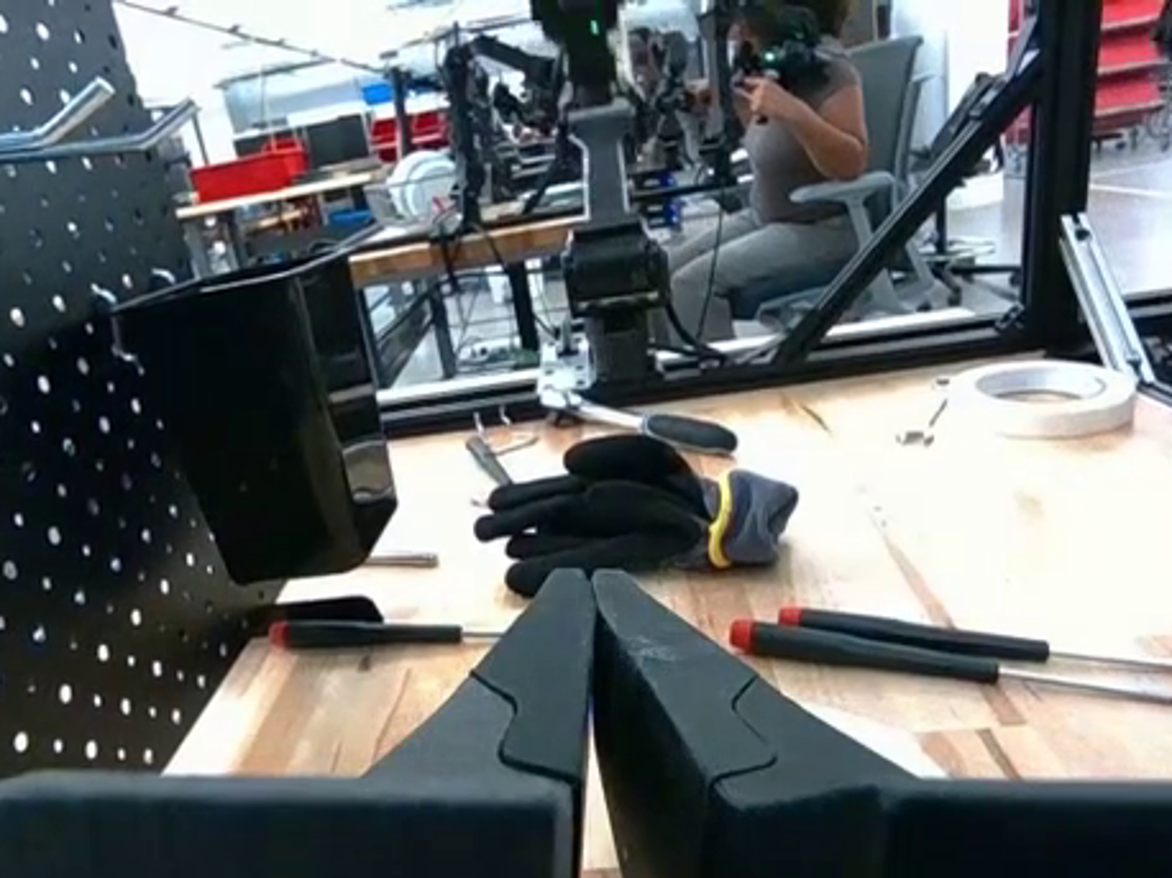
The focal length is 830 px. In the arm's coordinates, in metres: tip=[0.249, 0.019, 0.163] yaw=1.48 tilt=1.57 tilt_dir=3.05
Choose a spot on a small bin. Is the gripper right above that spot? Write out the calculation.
Small bin: at (272, 408)
Where the gripper would land: below the image
Error right in the image ~ -0.121 m
Error up in the image ~ 0.238 m
Image right, in the arm's axes = (cos(yaw), sin(yaw)) = (cos(1.48), sin(1.48)) = (0.091, 0.996)
Image up, in the arm's axes = (-sin(yaw), cos(yaw)) = (-0.996, 0.091)
Move = error right * image right + error up * image up = -0.121 * (0.091, 0.996) + 0.238 * (-0.996, 0.091) = (-0.248, -0.099) m
New position = tip + move = (0.249, 0.019) + (-0.248, -0.099) = (0.001, -0.080) m
Distance to move = sqrt((-0.248)**2 + (-0.099)**2) = 0.267 m
Lined up (within 0.02 m)? 0.267 >= 0.02, so no
